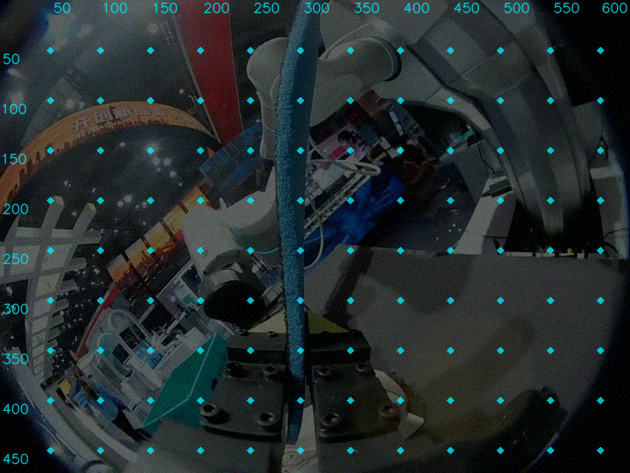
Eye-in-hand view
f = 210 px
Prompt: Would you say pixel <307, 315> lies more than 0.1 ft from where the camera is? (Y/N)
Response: Y

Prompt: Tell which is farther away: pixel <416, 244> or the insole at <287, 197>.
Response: pixel <416, 244>

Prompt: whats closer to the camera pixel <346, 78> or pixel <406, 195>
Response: pixel <346, 78>

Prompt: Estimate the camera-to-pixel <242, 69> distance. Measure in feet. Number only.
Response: 12.2

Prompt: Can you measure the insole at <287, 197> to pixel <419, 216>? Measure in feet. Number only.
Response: 8.4

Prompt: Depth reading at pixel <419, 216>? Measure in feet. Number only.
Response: 7.3

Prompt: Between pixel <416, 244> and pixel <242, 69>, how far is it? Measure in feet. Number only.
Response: 17.3

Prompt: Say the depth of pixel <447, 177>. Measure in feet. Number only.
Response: 7.8

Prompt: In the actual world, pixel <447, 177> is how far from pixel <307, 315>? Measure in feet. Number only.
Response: 10.2

